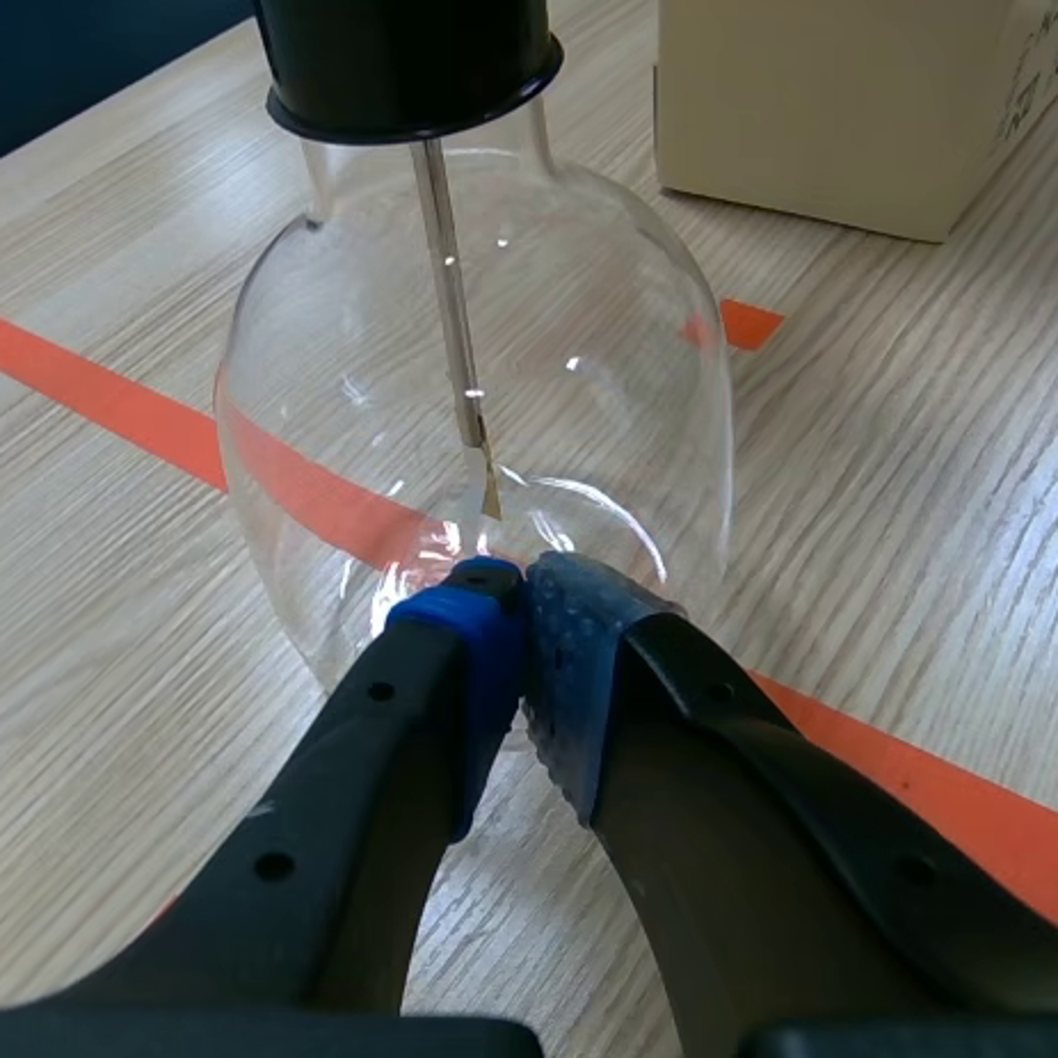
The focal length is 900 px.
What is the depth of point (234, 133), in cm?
41.3
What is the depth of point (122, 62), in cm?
50.5
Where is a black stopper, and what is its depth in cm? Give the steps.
Position in the image: (371, 67)
Endpoints: (270, 68), (558, 68)
Size in the image = 558 − 270 = 288 px
Physical size ≈ 3.7 cm
Distance from the camera = focal length × physical size / size in the image = 900 × 3.7 / 288 = 11.6 cm
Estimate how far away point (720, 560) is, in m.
0.201
